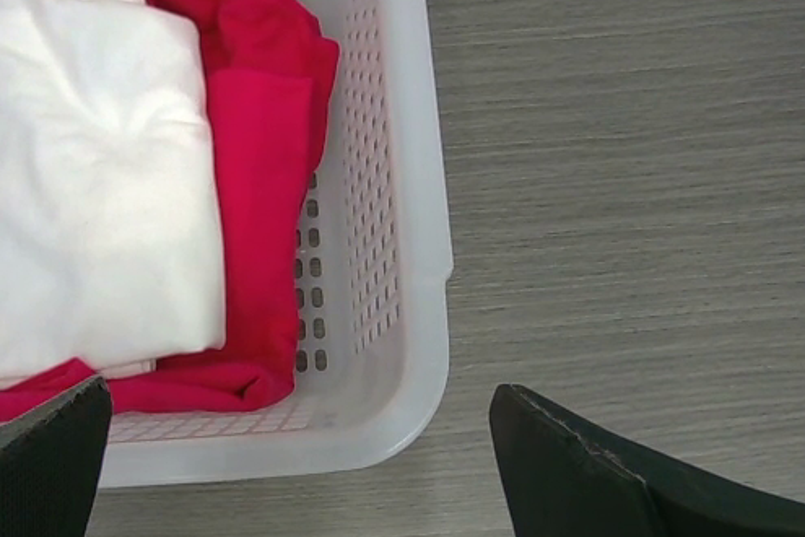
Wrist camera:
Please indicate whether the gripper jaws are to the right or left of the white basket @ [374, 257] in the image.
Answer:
left
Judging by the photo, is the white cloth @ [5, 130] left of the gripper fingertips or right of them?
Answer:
left
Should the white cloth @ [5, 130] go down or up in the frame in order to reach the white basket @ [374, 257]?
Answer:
down
